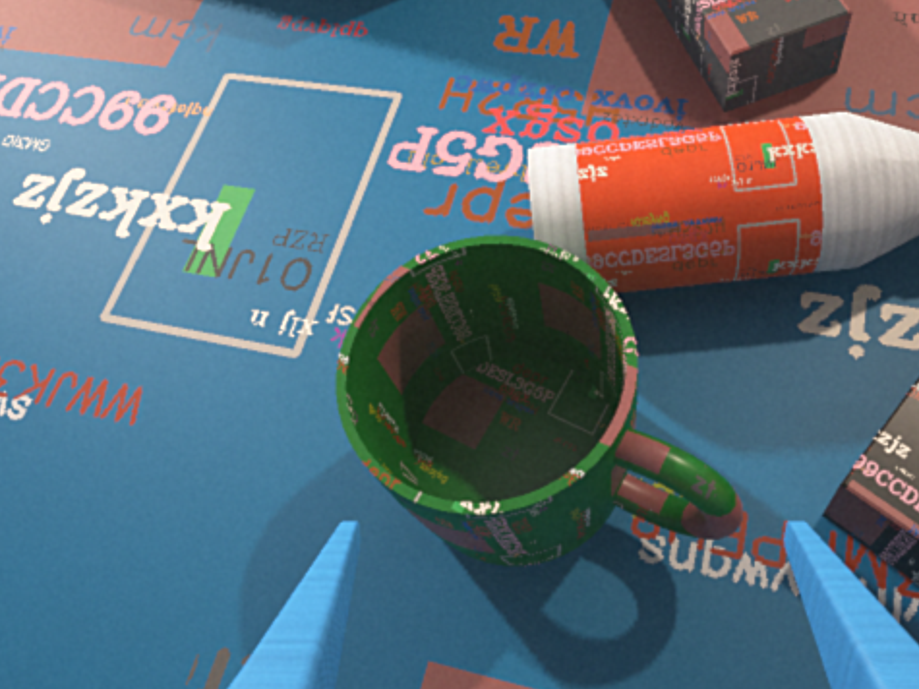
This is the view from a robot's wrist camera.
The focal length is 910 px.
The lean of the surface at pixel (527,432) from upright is 90 deg.
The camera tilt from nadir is 28 deg.
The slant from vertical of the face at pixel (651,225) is 47 deg.
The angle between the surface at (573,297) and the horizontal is 89 deg.
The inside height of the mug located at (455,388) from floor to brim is 65 mm.
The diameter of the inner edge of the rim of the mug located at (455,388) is 71 mm.
